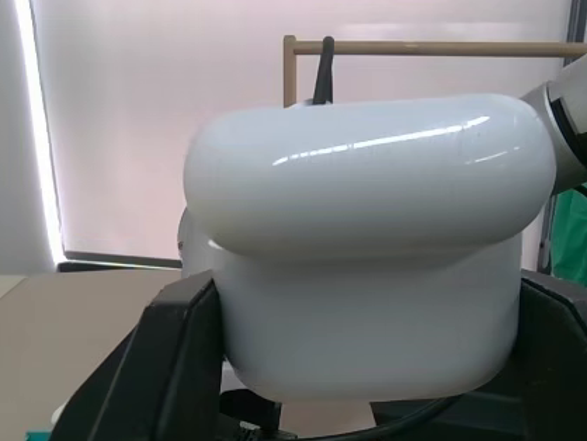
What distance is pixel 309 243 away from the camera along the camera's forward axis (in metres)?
0.078

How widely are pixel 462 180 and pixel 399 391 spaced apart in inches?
1.49

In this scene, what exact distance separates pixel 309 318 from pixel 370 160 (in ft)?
0.093

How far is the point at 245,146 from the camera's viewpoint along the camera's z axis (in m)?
0.076

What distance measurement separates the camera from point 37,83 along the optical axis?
3.719 ft

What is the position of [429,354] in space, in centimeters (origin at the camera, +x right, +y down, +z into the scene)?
(2.1, 2.1, 8.5)

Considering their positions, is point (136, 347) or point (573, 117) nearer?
point (136, 347)

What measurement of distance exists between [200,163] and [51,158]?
47.98 inches

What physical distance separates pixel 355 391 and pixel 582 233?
92.4 cm

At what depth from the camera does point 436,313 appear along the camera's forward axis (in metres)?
0.082

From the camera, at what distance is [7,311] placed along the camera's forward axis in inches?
23.54

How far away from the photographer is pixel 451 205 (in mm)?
73

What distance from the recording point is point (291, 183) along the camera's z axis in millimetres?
73

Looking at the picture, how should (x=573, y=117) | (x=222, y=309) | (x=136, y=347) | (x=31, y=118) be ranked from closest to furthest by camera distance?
(x=136, y=347) → (x=222, y=309) → (x=573, y=117) → (x=31, y=118)

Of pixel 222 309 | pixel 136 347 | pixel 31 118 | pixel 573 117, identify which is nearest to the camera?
pixel 136 347

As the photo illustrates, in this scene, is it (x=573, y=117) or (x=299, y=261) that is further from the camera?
(x=573, y=117)

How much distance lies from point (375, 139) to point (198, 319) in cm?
3.7

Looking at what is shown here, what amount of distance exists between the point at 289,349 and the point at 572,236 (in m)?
0.932

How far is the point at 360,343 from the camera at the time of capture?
3.40 inches

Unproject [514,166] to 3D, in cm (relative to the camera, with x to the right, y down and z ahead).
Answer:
(2.9, -0.7, 7.2)

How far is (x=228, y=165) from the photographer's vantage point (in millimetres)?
76

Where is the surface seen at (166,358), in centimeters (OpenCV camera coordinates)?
(-1.6, 1.8, 6.9)
